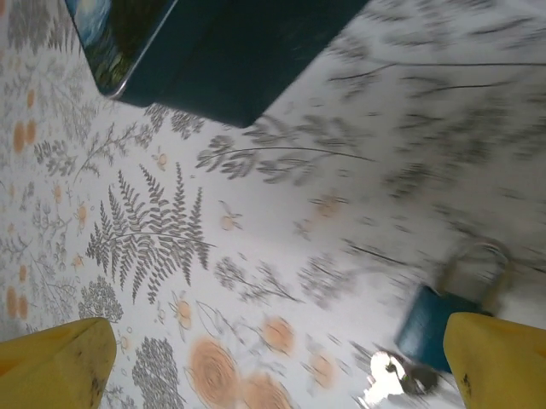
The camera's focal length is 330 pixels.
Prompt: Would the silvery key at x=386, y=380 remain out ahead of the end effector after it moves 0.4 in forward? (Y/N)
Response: Y

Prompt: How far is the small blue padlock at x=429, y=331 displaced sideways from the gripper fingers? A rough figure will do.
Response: right: 2 in

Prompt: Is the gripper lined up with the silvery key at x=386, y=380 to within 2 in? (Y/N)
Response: N

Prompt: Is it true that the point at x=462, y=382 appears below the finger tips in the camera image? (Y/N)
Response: Y

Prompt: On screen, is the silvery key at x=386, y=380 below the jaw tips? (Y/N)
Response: Y

